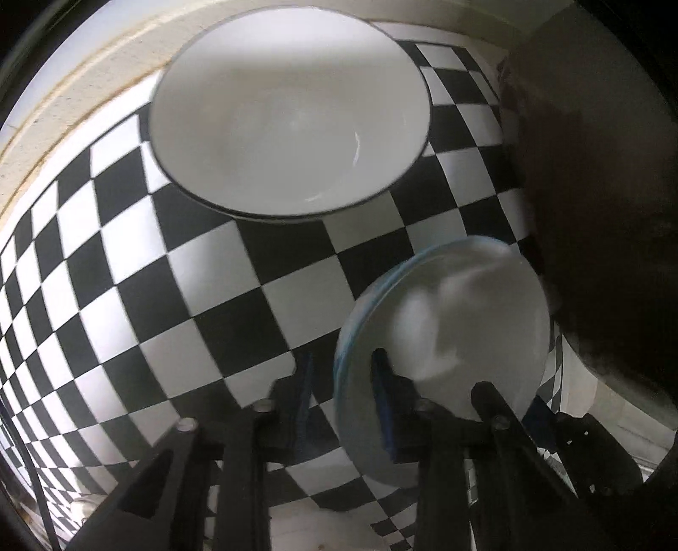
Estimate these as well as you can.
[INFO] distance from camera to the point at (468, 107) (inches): 6.6
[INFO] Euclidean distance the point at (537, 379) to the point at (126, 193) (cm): 27.4
